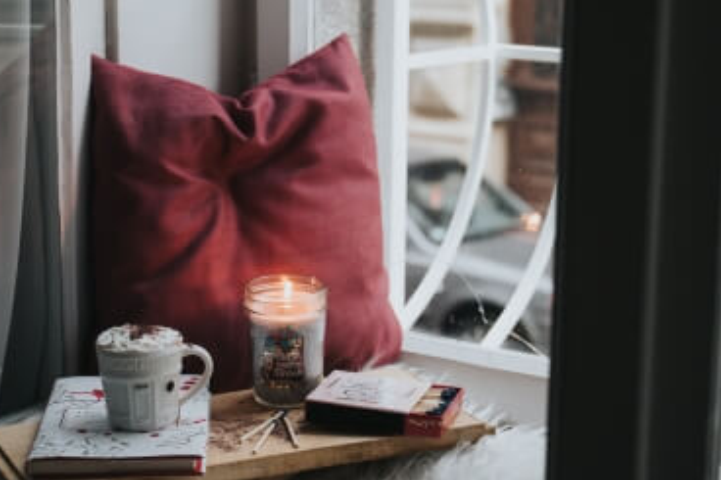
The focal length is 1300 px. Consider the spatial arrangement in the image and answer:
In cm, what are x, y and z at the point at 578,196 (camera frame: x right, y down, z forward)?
(12, -2, 73)

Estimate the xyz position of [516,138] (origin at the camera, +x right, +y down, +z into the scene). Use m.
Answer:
(0.76, -0.50, 6.43)

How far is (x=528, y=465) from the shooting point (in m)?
1.40

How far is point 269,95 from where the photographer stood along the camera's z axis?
1622 mm

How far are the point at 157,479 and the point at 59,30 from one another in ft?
1.89

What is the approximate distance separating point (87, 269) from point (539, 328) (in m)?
3.45

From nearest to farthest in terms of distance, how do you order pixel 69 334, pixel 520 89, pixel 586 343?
pixel 586 343 < pixel 69 334 < pixel 520 89

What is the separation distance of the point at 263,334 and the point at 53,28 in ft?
1.44

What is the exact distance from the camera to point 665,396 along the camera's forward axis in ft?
2.43

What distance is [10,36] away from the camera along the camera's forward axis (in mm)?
1449

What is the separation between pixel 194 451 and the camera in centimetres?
125

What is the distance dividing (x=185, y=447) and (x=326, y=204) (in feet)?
1.48

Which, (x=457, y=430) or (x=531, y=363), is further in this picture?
(x=531, y=363)

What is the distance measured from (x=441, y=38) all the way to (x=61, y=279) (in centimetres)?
505

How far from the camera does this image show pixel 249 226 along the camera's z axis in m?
1.59

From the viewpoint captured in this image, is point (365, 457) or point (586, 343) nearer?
point (586, 343)

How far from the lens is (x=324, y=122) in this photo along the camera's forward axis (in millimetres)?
1623

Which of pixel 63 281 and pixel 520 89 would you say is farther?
pixel 520 89

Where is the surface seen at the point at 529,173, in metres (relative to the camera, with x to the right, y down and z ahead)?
(0.24, -0.09, 1.86)

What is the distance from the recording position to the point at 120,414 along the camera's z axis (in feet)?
4.25

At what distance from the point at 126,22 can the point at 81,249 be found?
0.29 m

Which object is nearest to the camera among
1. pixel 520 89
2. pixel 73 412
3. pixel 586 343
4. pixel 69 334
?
pixel 586 343

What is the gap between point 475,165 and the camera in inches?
77.0
